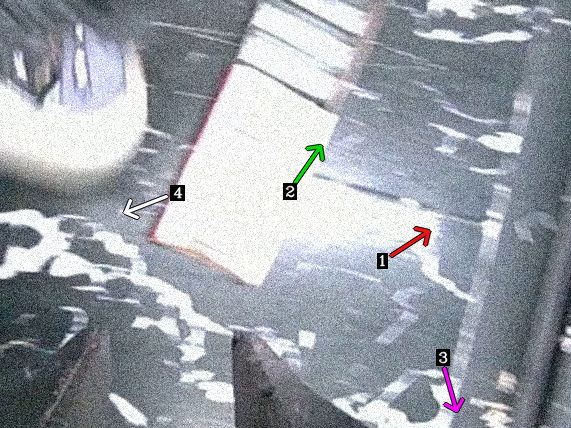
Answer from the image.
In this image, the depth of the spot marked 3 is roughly twenty-nine centimetres.
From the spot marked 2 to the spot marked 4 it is eight centimetres.
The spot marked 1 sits twenty-nine centimetres from the camera.
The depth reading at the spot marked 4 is twenty-five centimetres.
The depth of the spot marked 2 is twenty-seven centimetres.
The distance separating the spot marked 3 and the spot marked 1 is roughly seven centimetres.
